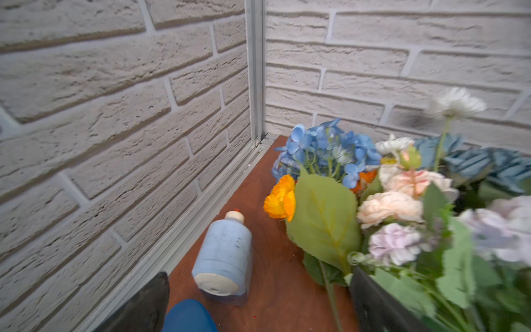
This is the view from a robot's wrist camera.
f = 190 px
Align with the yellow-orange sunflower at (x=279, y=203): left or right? right
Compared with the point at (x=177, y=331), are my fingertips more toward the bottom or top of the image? Top.
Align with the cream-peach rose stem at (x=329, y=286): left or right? right
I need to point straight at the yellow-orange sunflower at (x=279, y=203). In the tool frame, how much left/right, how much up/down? 27 millimetres to the right, 57 millimetres down.
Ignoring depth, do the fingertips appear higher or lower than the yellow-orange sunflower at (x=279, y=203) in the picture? Lower.
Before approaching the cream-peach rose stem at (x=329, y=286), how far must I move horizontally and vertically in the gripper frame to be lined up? 84 millimetres to the right, 125 millimetres down.
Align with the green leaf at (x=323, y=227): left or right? right
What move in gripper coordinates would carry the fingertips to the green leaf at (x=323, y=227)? 85 millimetres to the right, 81 millimetres down, 126 millimetres forward.
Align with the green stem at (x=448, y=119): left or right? right
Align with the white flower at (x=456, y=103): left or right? right
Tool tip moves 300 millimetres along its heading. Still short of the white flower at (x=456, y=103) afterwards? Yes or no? No.
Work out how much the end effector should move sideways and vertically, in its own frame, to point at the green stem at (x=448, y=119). 300 millimetres to the right, 28 millimetres up.
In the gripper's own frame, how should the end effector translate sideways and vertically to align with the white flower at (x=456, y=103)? 288 millimetres to the right, 52 millimetres up.
